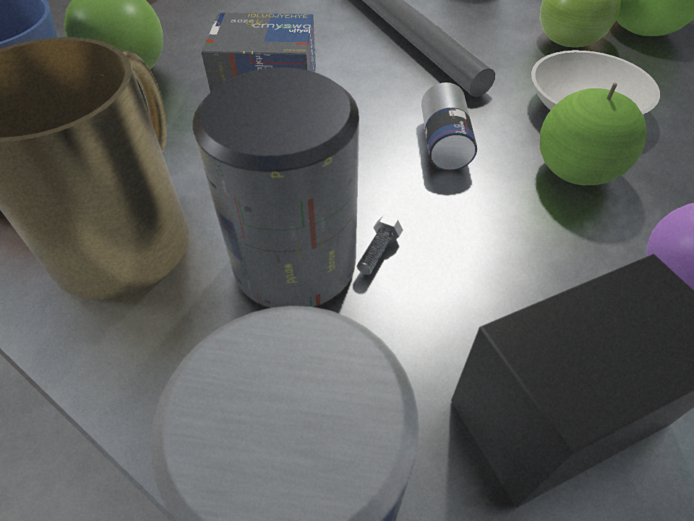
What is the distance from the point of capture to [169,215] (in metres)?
0.29

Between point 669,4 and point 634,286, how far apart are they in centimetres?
36.0

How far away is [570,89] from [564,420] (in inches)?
13.18

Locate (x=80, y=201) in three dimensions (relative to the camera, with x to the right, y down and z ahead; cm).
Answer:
(-12.5, -2.8, 23.7)

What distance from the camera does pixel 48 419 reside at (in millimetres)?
1047

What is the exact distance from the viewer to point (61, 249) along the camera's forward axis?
257 millimetres

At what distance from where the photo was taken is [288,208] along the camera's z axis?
0.724 feet

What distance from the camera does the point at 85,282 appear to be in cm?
27.9

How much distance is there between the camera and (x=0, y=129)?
26.4 cm

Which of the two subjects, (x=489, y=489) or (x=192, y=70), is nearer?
(x=489, y=489)

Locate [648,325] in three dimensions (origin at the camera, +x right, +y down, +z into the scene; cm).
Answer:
(11.8, 2.6, 19.8)

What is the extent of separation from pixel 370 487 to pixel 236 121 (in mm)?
160

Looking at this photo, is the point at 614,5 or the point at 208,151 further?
the point at 614,5

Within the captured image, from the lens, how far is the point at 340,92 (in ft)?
0.76

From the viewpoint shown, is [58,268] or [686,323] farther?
[58,268]

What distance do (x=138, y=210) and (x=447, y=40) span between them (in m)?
0.30

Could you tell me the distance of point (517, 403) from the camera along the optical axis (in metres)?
0.19

